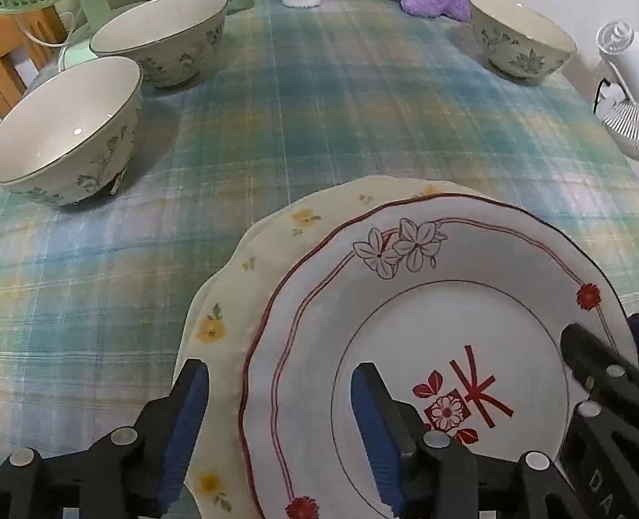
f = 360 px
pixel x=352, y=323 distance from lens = 14.7cm
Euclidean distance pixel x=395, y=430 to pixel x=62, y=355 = 19.2cm
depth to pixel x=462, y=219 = 15.0cm
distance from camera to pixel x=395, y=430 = 7.9cm
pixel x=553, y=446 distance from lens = 11.7cm
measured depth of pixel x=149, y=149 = 24.6cm
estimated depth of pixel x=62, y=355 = 16.6cm
